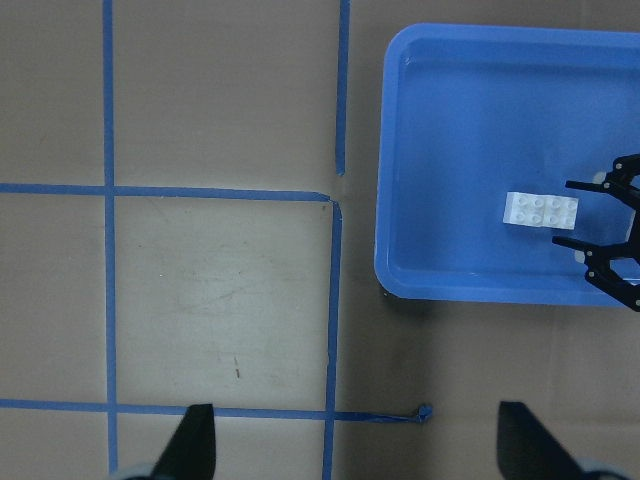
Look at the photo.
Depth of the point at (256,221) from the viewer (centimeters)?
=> 48.8
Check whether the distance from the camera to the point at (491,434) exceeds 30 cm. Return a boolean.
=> true
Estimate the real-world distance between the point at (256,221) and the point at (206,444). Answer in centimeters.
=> 36.4
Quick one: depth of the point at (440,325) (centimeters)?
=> 49.8
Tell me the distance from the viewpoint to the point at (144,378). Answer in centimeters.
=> 50.7
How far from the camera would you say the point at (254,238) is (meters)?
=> 0.490
